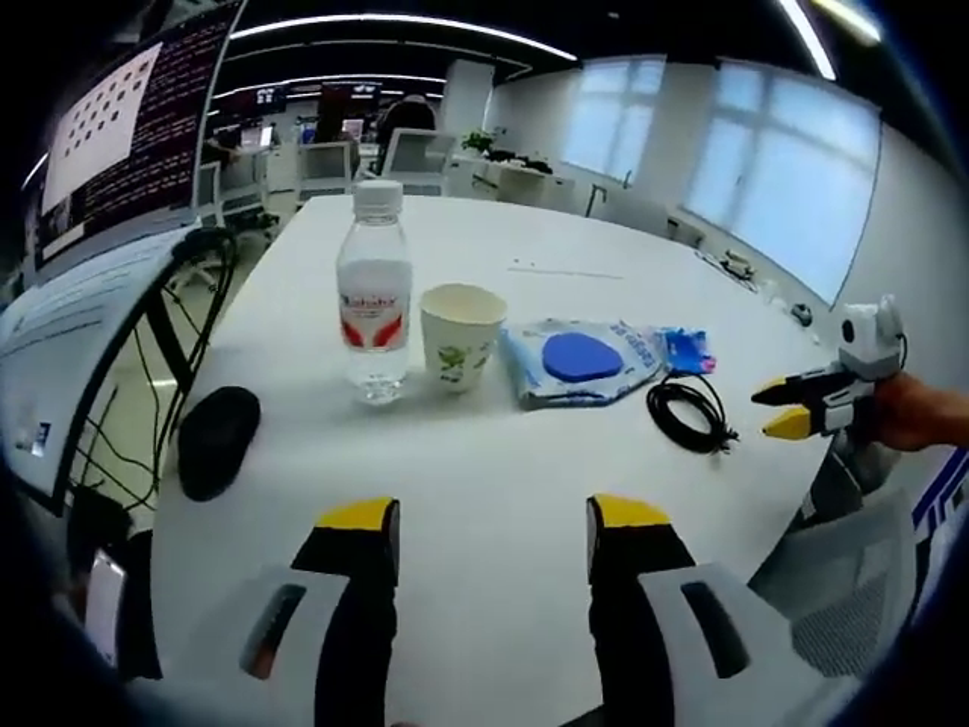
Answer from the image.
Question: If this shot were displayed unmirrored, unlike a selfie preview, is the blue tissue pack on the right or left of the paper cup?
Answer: Right

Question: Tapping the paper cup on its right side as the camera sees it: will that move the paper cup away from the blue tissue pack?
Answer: Yes

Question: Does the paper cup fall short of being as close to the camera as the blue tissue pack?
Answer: No

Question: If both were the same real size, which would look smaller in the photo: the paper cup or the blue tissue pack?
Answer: The blue tissue pack

